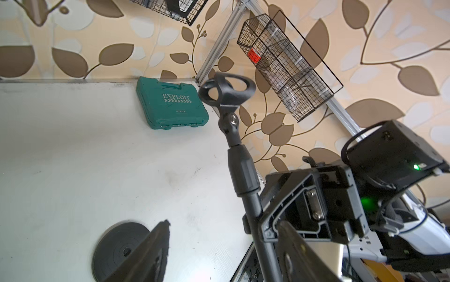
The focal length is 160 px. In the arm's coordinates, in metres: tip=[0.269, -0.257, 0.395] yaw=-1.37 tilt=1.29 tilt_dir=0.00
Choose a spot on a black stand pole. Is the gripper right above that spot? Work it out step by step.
Black stand pole: at (243, 170)
Where the gripper would land: (116, 279)
Offset right in the picture ≈ 0.027 m
Offset up in the picture ≈ 0.054 m
Picture right, in the arm's axes = (cos(yaw), sin(yaw)) = (cos(-1.37), sin(-1.37)) = (0.199, -0.980)
Picture up, in the arm's axes = (-sin(yaw), cos(yaw)) = (0.980, 0.199)
Move = offset right · picture right + offset up · picture up = 0.027 · (0.199, -0.980) + 0.054 · (0.980, 0.199) = (0.058, -0.016) m
Target = tip + move = (0.269, -0.257) + (0.058, -0.016) = (0.327, -0.273) m
Distance to move = √(0.058² + (-0.016)²) = 0.060 m
Lined up (within 0.02 m)? 0.060 ≥ 0.02, so no
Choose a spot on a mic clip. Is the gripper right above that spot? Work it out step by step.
Mic clip: at (226, 90)
Where the gripper would land: (116, 279)
Offset right in the picture ≈ -0.012 m, ignoring height (the point only appears right of the landing spot because of the viewpoint)
Offset up in the picture ≈ 0.114 m
Picture right, in the arm's axes = (cos(yaw), sin(yaw)) = (cos(-1.37), sin(-1.37)) = (0.199, -0.980)
Picture up, in the arm's axes = (-sin(yaw), cos(yaw)) = (0.980, 0.199)
Move = offset right · picture right + offset up · picture up = -0.012 · (0.199, -0.980) + 0.114 · (0.980, 0.199) = (0.109, 0.034) m
Target = tip + move = (0.269, -0.257) + (0.109, 0.034) = (0.378, -0.223) m
Distance to move = √(0.109² + 0.034²) = 0.114 m
Lined up (within 0.02 m)? 0.114 ≥ 0.02, so no
